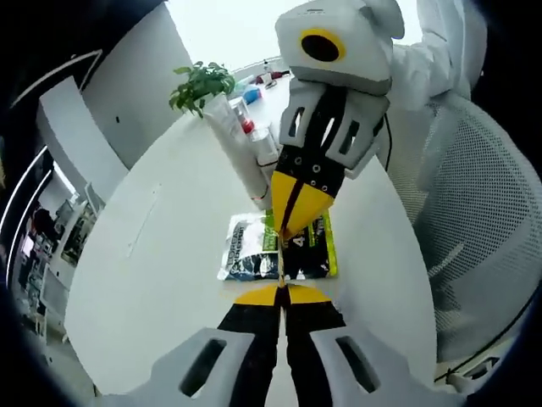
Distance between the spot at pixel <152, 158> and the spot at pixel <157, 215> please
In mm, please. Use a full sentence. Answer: A straight line from the spot at pixel <152, 158> to the spot at pixel <157, 215> would be 564 millimeters long.
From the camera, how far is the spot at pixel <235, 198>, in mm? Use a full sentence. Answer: From the look of it, the spot at pixel <235, 198> is 338 millimeters from the camera.
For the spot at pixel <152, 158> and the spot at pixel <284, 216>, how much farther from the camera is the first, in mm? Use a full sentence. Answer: The depth gap between the spot at pixel <284, 216> and the farther spot at pixel <152, 158> is 623 millimeters.
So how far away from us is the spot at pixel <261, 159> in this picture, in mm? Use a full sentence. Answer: The range from the camera to the spot at pixel <261, 159> is 232 millimeters.
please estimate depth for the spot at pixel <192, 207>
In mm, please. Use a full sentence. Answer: The image puts the spot at pixel <192, 207> at a depth of 363 millimeters.
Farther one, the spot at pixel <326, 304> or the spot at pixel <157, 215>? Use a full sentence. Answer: From the camera's viewpoint, the farther of the spot at pixel <326, 304> and the spot at pixel <157, 215> is the spot at pixel <157, 215>.
